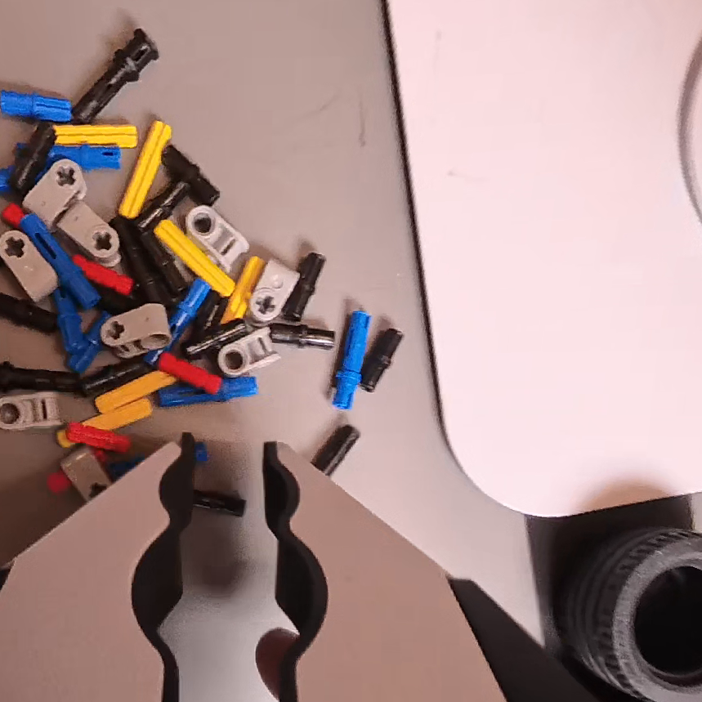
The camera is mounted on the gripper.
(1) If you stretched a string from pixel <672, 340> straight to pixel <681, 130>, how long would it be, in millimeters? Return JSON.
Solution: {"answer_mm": 53}
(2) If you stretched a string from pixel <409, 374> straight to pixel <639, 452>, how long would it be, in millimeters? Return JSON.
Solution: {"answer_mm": 65}
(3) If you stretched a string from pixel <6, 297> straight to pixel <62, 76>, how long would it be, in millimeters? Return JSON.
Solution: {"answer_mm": 55}
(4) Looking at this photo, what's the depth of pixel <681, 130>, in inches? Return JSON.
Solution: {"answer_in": 8.1}
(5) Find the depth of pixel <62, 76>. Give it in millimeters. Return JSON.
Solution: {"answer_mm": 166}
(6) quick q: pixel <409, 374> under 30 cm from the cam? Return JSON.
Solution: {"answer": true}
